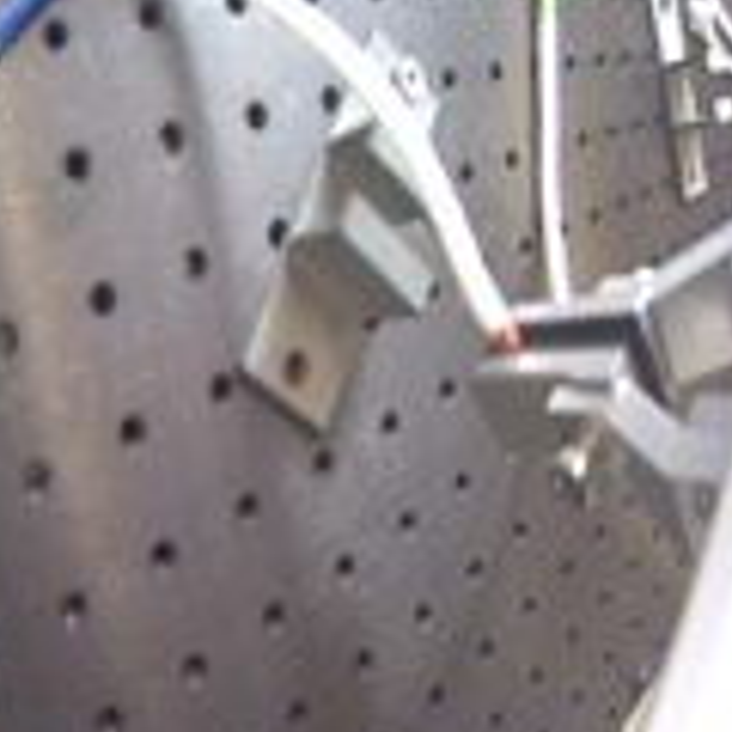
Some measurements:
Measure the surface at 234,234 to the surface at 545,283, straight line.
Approximately 12.6cm.

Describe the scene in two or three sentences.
A dark surface with a grid of holes fills most of the view, and a grey angular bracket is mounted on it. On the right, a grey gripper is at the red-tipped end of a white cable, and another white cable-like strand runs down behind it. Some silvery metal parts are visible in the upper right corner.

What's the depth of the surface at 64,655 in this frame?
Approximately 13.2cm.

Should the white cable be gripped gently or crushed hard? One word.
Gently

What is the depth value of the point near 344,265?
Approximately 15.8cm.

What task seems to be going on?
A gripper seems to be holding or moving a white cable by its end near a bracket on a perforated board.

